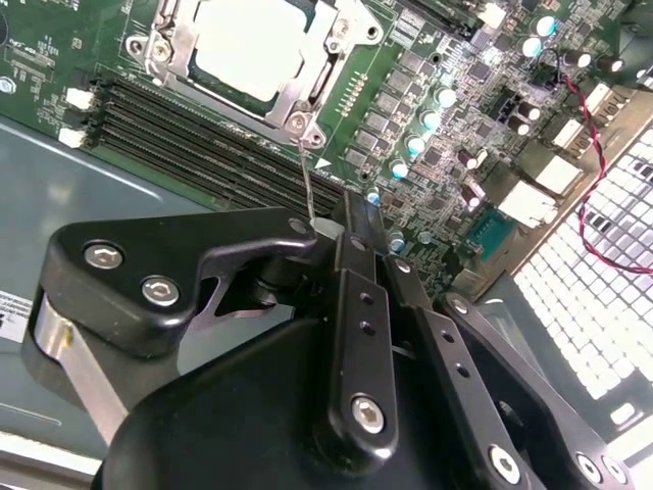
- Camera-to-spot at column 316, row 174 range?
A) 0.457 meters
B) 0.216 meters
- B
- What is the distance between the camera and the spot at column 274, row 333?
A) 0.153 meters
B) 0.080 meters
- B
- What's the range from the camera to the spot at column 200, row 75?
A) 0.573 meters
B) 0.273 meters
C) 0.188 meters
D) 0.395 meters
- C
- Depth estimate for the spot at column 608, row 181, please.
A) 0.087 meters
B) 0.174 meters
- B
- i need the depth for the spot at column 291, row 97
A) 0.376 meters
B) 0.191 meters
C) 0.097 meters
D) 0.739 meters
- B
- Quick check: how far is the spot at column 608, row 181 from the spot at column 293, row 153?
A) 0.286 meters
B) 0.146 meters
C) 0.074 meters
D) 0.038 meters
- B
